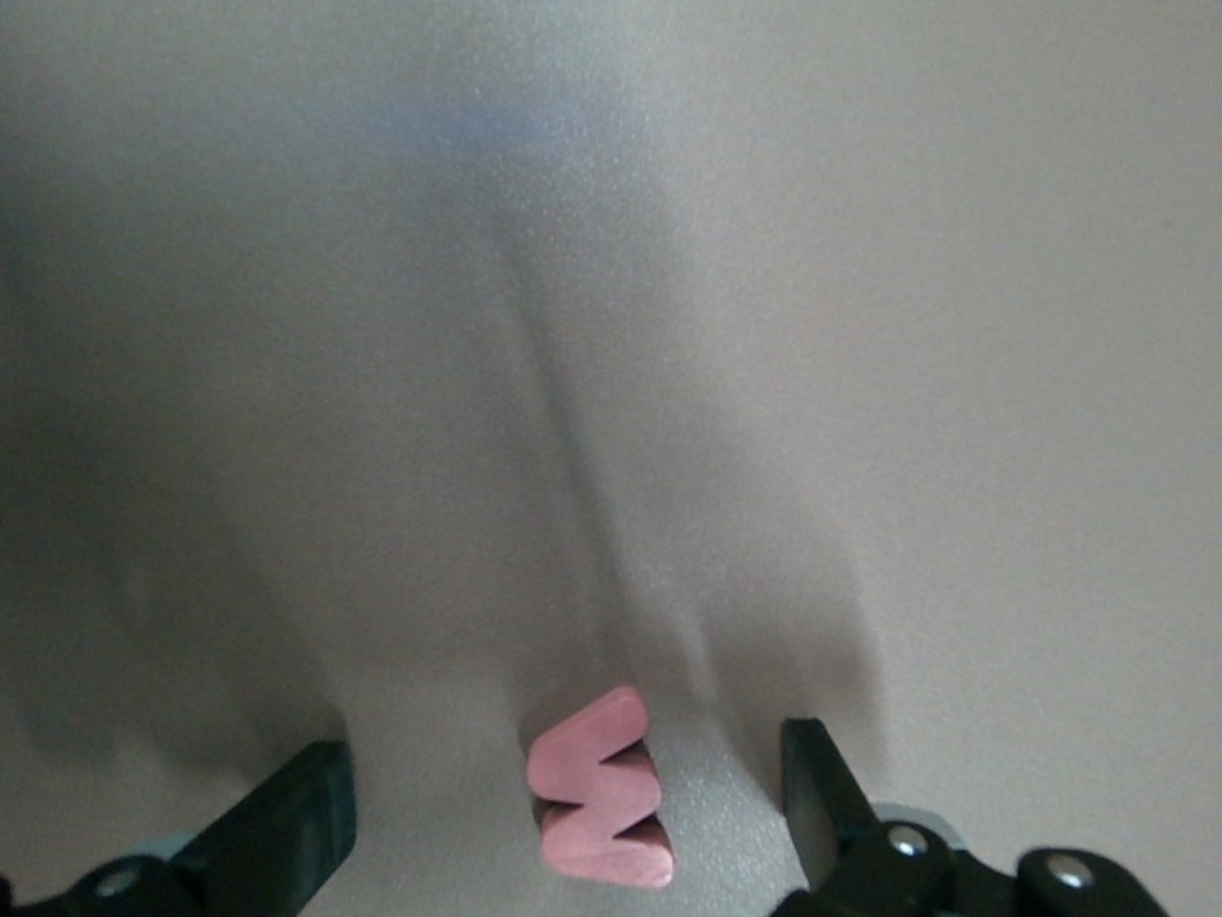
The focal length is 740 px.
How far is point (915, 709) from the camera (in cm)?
14.7
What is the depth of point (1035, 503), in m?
0.150
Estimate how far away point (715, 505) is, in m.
0.146
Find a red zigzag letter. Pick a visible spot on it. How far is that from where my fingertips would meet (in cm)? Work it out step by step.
Where the fingertips would meet: pixel (566, 730), depth: about 16.4 cm
Red zigzag letter: pixel (604, 839), depth: about 13.4 cm
Forward = object depth - fingertip depth = 13.4 - 16.4 = -3.0 cm
Right of the fingertips: about 0.9 cm
Down from the fingertips: about 0.9 cm
Straight-line distance = sqrt(forward^2 + right^2 + down^2) = sqrt((-3.0)^2 + 0.9^2 + 0.9^2) = 3.3 cm
